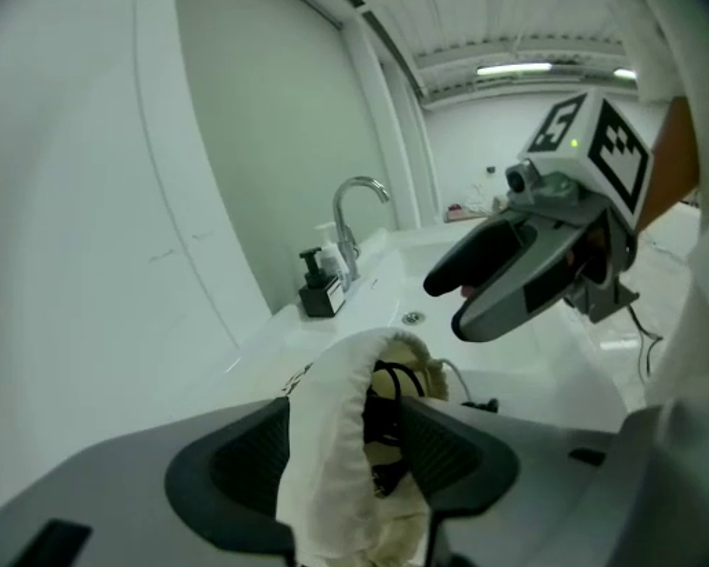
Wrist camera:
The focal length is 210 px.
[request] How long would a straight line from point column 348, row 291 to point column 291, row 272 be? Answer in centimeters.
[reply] 24.0 centimeters
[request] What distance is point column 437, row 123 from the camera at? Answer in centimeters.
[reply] 338.7 centimeters
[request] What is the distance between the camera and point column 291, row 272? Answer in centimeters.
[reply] 65.3 centimeters
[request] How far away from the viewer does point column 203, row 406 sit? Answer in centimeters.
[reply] 23.6 centimeters
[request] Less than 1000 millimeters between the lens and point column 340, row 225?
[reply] yes
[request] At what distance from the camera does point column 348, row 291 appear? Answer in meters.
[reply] 0.514 meters
